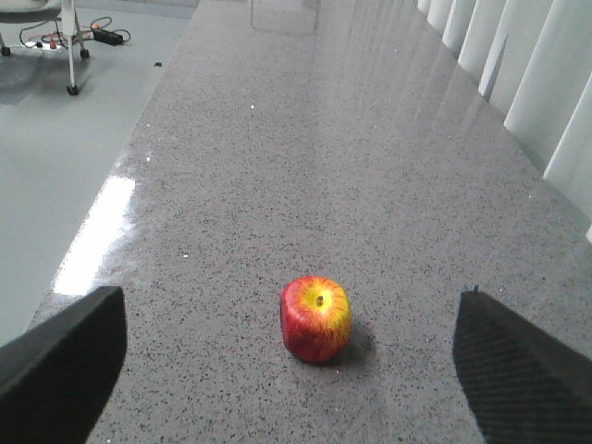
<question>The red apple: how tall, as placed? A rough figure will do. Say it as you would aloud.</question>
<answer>Seven centimetres.</answer>
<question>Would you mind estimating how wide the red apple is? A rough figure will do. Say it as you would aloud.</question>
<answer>Six centimetres.</answer>
